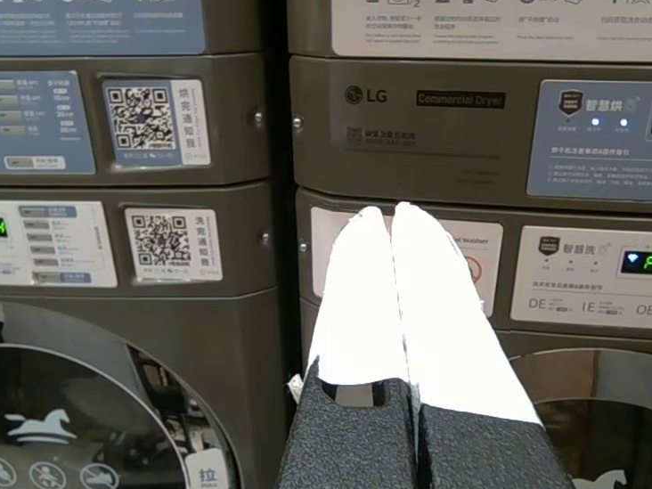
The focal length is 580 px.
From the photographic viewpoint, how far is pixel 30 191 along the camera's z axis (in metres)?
0.624

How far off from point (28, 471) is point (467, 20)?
2.690 ft

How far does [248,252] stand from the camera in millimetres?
657

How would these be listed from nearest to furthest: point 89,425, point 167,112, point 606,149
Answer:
point 606,149, point 167,112, point 89,425

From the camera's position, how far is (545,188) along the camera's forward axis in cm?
52.5

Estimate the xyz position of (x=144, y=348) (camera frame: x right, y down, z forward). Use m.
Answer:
(-0.219, 0.126, 0.711)

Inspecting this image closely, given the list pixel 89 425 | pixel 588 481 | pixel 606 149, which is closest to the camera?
pixel 606 149

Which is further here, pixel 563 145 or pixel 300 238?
pixel 300 238

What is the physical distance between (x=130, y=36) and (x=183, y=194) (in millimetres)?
162

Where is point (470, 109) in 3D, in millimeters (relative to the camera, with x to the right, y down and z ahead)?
(128, -119, 508)

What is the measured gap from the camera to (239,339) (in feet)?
2.293

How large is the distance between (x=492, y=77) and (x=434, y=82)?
49 millimetres

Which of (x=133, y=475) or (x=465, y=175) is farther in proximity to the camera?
(x=133, y=475)

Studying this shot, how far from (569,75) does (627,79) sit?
0.155ft

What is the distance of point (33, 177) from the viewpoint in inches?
24.31

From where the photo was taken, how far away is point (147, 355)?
0.717 metres

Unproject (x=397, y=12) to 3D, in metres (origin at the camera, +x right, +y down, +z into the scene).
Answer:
(0.061, -0.195, 0.490)

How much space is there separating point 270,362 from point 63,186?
31.3 cm

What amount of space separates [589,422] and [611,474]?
88 millimetres

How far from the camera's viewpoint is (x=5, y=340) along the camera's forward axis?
28.77 inches

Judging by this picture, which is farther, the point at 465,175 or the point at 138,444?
the point at 138,444

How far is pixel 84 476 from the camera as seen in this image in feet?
2.701

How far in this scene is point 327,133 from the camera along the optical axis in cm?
55.7
